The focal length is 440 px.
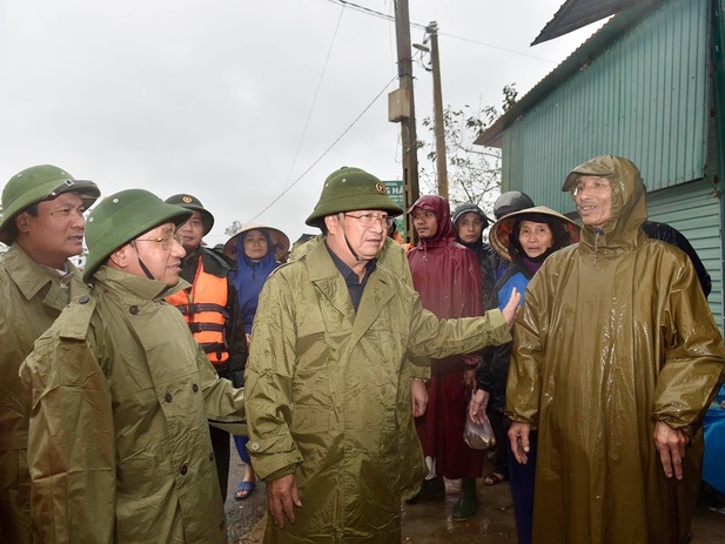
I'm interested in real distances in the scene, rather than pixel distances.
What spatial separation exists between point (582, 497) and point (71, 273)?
10.2 feet

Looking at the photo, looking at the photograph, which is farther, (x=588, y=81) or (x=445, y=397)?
(x=588, y=81)

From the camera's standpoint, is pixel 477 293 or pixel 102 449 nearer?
pixel 102 449

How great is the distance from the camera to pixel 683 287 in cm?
209

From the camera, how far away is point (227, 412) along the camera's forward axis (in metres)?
2.33

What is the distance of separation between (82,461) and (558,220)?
3.18 meters

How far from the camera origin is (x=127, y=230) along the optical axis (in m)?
1.83

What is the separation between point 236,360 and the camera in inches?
148

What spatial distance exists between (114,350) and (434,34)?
1325cm

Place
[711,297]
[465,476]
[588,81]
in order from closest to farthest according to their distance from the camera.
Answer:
1. [465,476]
2. [711,297]
3. [588,81]

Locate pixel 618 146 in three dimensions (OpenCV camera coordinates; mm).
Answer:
(4347, -2131, 7312)

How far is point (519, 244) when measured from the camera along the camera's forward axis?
3.47 metres

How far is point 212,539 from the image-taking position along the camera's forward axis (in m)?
1.89

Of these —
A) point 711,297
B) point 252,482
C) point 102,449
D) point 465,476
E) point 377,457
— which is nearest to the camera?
point 102,449

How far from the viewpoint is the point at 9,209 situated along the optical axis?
2392 mm

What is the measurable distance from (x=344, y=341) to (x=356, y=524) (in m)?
0.81

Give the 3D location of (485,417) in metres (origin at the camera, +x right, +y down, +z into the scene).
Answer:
(0.94, 1.11, 3.32)

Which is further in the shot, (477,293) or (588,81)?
(588,81)

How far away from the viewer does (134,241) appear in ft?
6.39

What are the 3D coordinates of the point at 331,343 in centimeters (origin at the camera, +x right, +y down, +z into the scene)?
(-14, 33, 200)

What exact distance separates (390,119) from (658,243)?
7.89 m

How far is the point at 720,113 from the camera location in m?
5.37

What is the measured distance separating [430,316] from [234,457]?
171 inches
